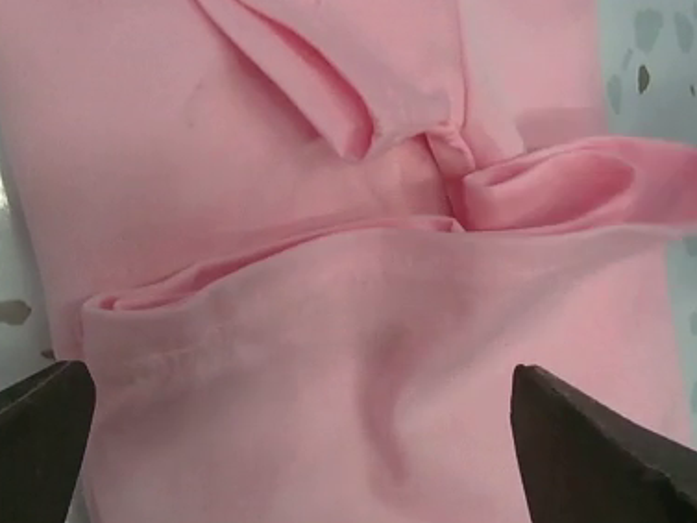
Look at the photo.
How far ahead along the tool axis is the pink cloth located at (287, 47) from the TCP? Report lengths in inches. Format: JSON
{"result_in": 4.0}
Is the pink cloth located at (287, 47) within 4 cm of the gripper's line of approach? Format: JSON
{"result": true}
